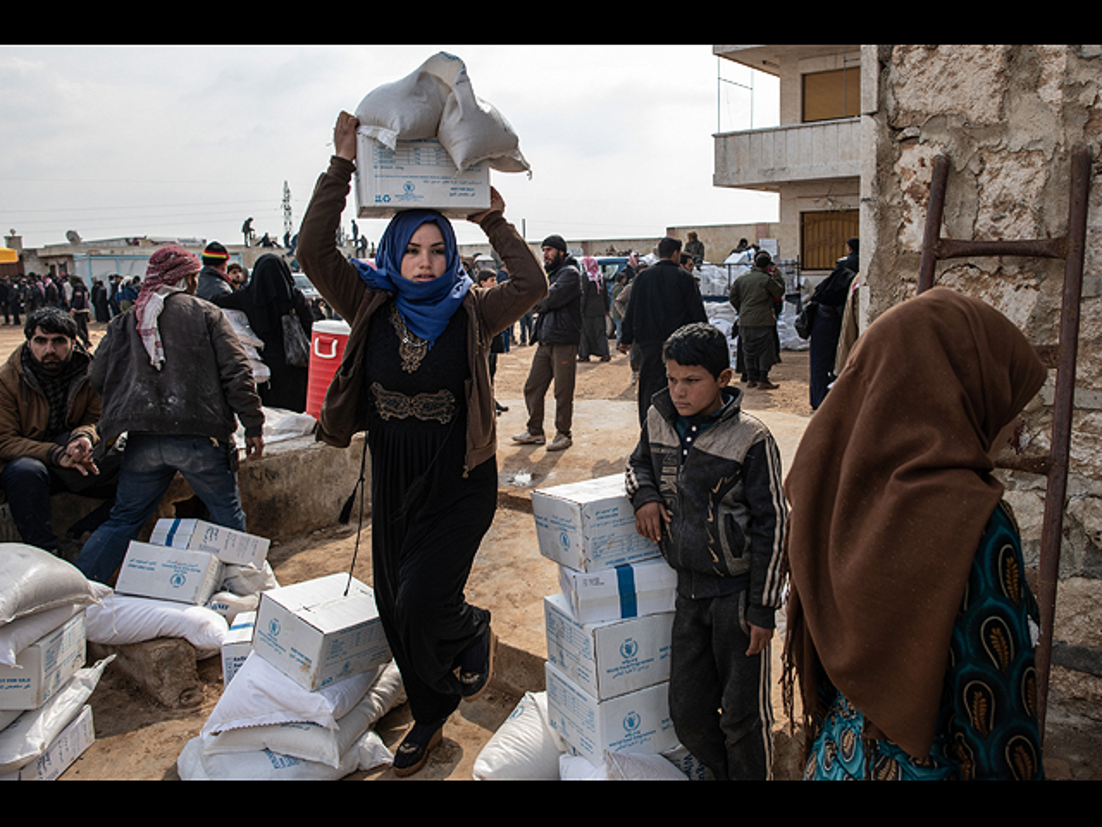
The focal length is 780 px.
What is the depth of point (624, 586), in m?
2.43
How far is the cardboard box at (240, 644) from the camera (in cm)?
311.7
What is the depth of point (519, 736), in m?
2.63
